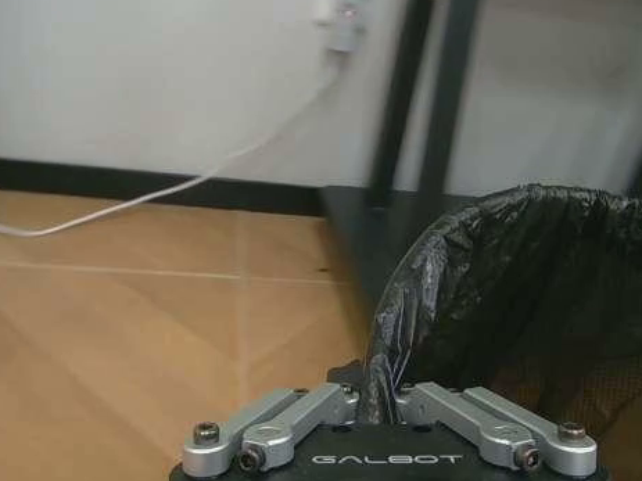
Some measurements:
the depth at the surface at [570, 344]? Answer in a sentence. Answer: The distance between the lens and the surface at [570, 344] is 10.4 in.
What depth does the camera see the surface at [108, 187] at? Answer in a sentence. Answer: The photo places the surface at [108, 187] at a depth of 37.9 in.
closer one? the surface at [233, 255] / the surface at [93, 356]
Answer in a sentence. Answer: The surface at [233, 255] and the surface at [93, 356] differ in depth, and the closer of them is the surface at [93, 356].
